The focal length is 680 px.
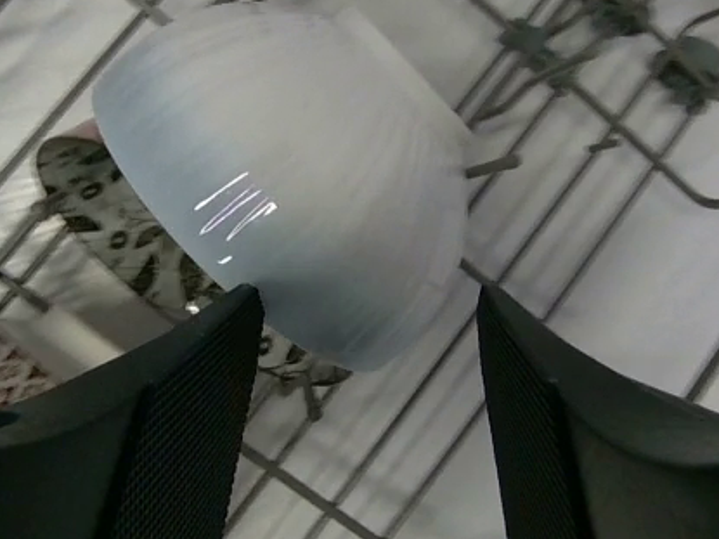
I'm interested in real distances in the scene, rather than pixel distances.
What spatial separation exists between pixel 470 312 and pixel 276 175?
0.580 ft

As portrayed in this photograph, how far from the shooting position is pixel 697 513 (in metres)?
0.048

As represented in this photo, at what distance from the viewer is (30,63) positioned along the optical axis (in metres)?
0.271

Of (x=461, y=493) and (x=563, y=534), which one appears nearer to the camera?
(x=563, y=534)

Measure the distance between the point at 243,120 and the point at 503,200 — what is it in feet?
0.582

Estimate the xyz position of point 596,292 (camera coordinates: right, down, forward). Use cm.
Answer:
(11.2, 1.0, 31.5)

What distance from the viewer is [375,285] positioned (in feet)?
0.519

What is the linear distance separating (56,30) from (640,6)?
0.244 meters

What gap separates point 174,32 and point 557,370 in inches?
4.83

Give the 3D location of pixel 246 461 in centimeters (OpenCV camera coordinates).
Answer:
(-4.6, 7.9, 28.8)

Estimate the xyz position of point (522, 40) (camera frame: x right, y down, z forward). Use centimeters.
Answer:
(6.9, -9.7, 27.8)

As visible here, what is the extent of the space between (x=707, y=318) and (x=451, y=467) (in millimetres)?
145

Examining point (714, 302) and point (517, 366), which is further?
point (714, 302)

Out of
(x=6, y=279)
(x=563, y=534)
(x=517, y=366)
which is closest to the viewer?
(x=563, y=534)

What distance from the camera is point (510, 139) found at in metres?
0.295

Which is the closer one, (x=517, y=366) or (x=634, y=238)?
(x=517, y=366)

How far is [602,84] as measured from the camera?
30.4 cm

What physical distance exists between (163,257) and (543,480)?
202mm

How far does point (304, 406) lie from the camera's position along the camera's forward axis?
0.287 meters

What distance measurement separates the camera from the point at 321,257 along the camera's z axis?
0.150 m

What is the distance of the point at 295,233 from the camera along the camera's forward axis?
148 mm

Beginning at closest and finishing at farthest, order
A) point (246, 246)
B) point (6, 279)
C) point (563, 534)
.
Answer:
point (563, 534), point (246, 246), point (6, 279)

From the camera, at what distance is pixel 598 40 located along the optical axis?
287 millimetres
